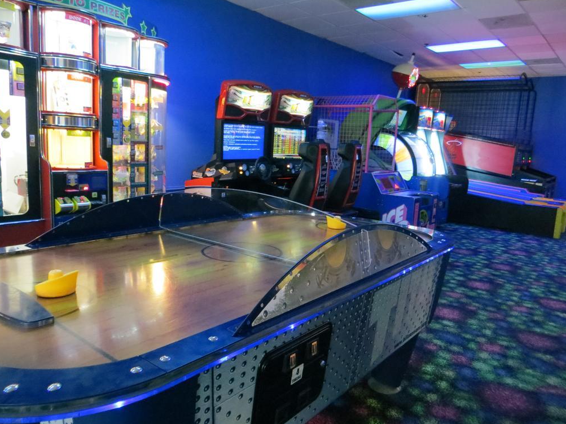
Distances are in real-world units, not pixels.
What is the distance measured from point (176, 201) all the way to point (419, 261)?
41.3 inches

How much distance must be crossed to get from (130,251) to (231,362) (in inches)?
31.7

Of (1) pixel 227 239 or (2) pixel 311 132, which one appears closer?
(1) pixel 227 239

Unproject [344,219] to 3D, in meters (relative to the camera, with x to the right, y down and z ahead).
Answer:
(0.31, 0.04, 2.16)

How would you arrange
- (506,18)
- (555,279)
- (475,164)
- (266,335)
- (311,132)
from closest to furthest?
(266,335)
(555,279)
(506,18)
(311,132)
(475,164)

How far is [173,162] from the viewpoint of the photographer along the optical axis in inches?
189

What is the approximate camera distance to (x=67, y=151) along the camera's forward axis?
349 centimetres

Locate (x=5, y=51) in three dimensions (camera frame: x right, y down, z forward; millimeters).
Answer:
(-1808, -1049, 2802)

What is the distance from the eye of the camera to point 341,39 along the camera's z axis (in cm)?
662

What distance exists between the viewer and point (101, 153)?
3518 mm

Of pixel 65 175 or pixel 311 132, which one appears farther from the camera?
pixel 311 132

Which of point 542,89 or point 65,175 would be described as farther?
point 542,89

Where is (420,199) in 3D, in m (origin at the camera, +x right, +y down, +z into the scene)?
(1.79, -0.17, 5.60)

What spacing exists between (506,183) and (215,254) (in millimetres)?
8237

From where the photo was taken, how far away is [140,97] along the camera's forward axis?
3.77 meters

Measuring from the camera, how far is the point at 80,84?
3311 millimetres

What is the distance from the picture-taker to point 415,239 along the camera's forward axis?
63.9 inches

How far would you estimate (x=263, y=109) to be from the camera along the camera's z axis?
4954 millimetres

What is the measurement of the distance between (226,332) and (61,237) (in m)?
0.94

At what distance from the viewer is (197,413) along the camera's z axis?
81 cm

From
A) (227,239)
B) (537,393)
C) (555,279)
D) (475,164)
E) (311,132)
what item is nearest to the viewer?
(227,239)

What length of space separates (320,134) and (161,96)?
2874mm

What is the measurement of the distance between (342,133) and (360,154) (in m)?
1.31
